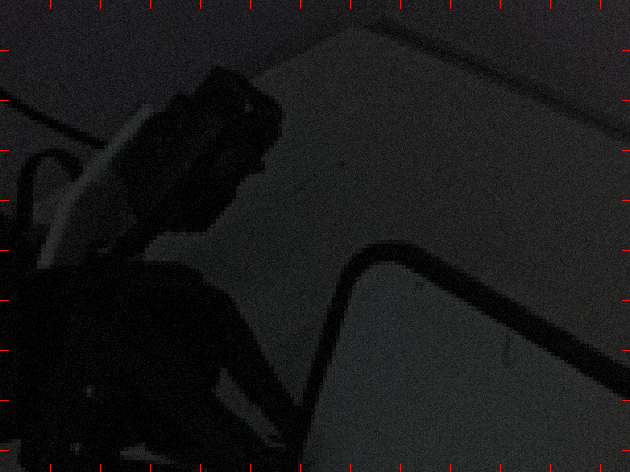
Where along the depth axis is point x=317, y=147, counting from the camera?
About 614 millimetres.
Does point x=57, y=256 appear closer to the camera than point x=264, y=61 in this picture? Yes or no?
Yes.
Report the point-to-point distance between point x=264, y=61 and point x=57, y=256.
About 495 millimetres.
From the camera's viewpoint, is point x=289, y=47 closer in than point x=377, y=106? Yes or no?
No.
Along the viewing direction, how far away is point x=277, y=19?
About 721 millimetres.
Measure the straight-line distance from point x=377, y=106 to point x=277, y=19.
About 146 millimetres.
